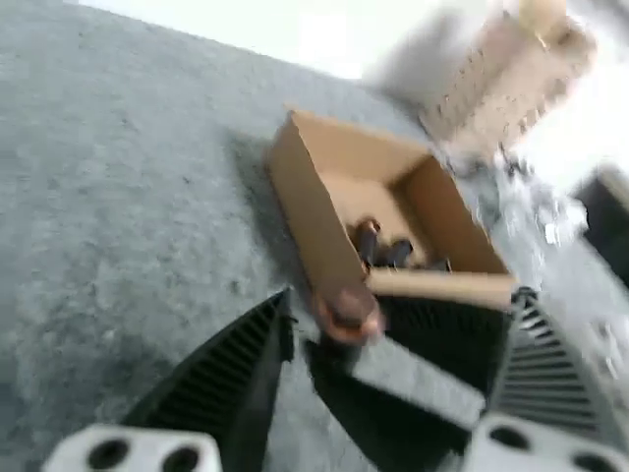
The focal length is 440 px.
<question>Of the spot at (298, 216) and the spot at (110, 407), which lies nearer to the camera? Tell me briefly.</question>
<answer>The spot at (110, 407).</answer>
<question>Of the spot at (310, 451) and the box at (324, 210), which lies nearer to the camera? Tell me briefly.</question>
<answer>The spot at (310, 451).</answer>
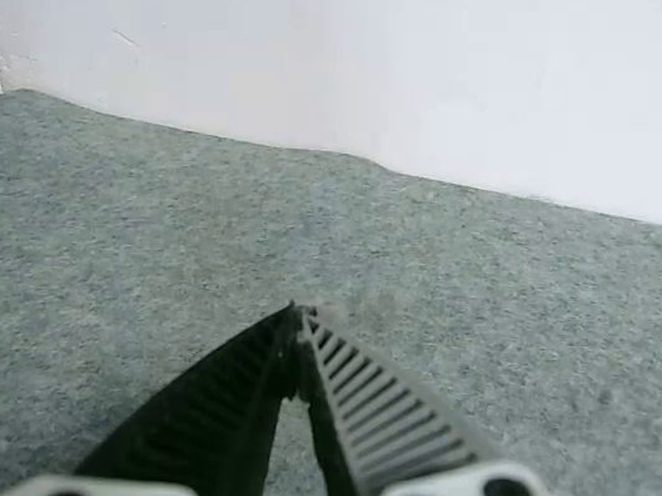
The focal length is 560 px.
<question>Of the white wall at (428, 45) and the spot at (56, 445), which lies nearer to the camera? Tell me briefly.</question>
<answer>The spot at (56, 445).</answer>
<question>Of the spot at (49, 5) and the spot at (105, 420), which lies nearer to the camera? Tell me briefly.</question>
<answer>The spot at (105, 420).</answer>
